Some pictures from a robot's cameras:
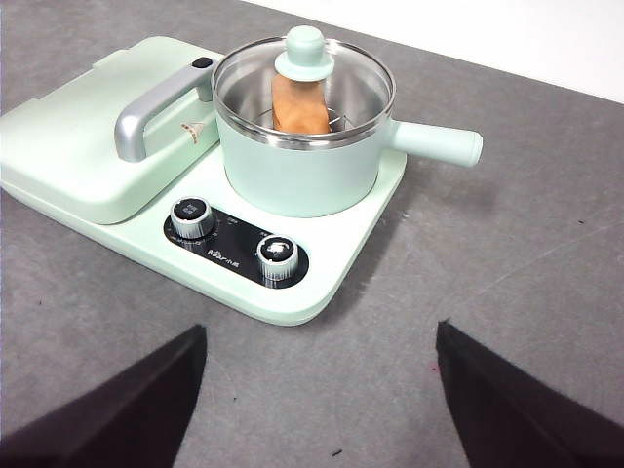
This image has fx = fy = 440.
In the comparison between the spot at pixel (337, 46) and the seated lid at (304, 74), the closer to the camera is the seated lid at (304, 74).
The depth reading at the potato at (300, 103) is 374 mm.
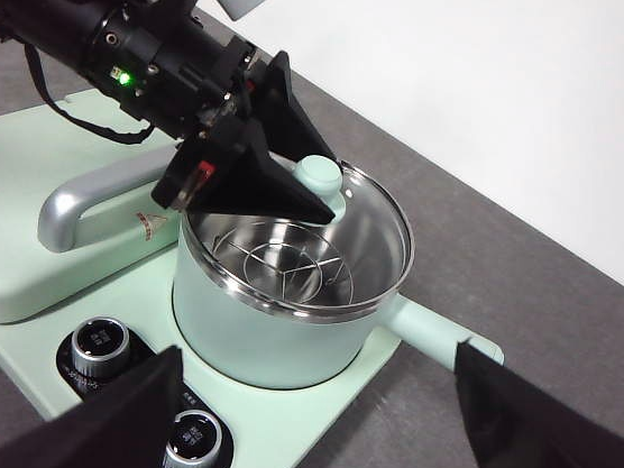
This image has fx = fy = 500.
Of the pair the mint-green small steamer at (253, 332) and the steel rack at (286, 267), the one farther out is the steel rack.
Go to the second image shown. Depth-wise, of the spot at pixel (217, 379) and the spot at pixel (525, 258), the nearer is the spot at pixel (217, 379).
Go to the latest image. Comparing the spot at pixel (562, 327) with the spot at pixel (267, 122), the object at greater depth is the spot at pixel (562, 327).
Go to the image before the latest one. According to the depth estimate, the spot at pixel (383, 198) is 423 mm from the camera.
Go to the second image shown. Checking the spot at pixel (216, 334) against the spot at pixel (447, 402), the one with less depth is the spot at pixel (216, 334).
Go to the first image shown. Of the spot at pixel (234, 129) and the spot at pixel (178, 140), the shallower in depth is the spot at pixel (234, 129).
